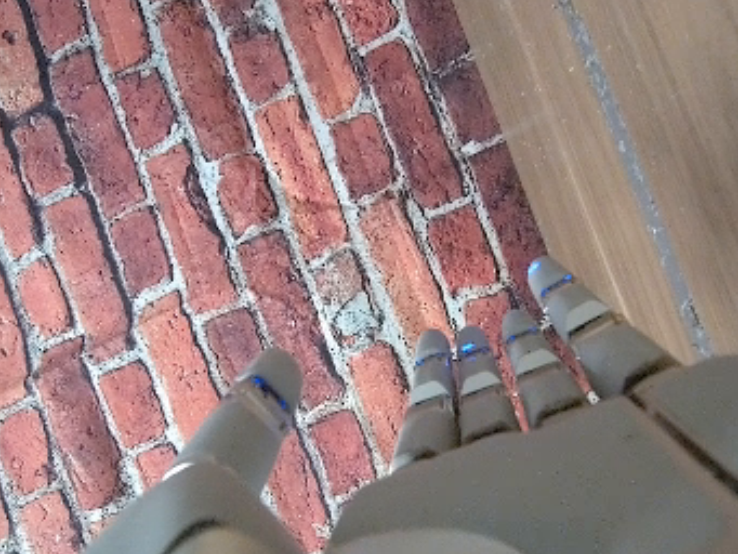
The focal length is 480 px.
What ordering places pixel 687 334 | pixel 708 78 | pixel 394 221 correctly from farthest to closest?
pixel 394 221 → pixel 687 334 → pixel 708 78

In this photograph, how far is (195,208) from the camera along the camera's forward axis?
0.590 meters

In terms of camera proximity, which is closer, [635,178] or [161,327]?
[635,178]

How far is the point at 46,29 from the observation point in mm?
650

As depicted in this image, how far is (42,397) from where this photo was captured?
23.47 inches

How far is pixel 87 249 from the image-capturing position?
0.610 metres

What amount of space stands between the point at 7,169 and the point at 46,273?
0.418 ft

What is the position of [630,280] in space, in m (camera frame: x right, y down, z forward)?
(0.177, 0.002, 0.308)

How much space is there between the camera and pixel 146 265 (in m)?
0.593

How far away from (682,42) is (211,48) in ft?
1.806

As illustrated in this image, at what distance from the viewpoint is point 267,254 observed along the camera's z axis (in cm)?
56.8

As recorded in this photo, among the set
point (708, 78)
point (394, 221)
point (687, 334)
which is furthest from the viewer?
point (394, 221)

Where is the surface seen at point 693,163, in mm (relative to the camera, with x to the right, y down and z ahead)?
(141, -45, 199)

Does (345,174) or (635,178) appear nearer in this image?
(635,178)

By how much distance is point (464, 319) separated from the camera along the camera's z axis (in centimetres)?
52.0

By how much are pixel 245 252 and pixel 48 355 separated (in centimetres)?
26.3

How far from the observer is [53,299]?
613 millimetres

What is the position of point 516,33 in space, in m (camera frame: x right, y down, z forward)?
(0.115, -0.171, 0.375)

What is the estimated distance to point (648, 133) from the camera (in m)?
0.229

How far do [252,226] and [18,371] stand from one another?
32.2cm

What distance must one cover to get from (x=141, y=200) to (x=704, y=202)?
0.576m

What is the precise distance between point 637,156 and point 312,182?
384 mm

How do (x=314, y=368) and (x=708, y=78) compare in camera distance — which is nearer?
(x=708, y=78)
